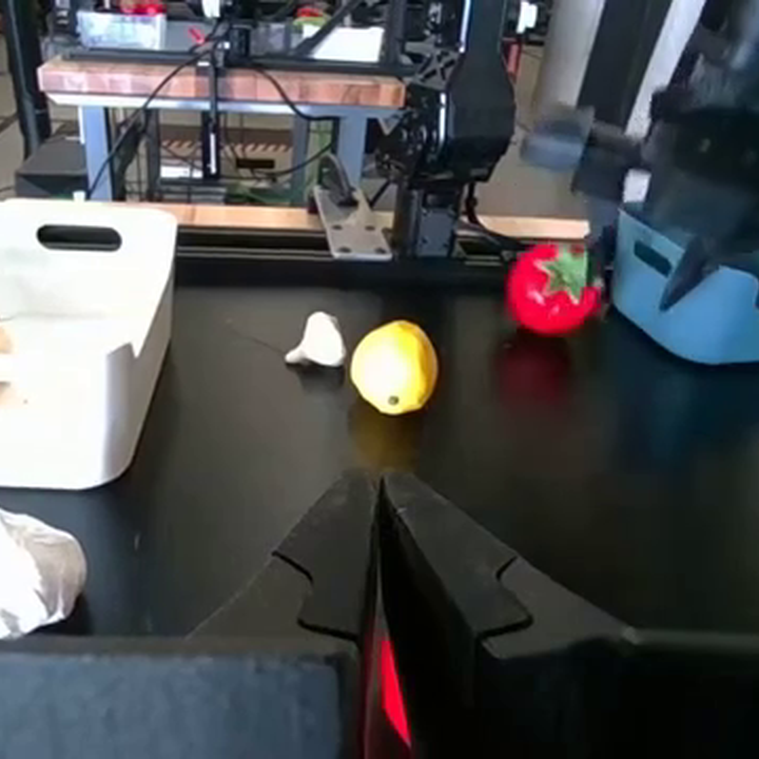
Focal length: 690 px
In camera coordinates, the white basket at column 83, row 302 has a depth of 47.8 cm.
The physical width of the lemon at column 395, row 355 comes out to 5.1 cm.
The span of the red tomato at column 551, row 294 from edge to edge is 5.5 cm.
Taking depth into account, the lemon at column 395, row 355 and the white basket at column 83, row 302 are 22.8 cm apart.
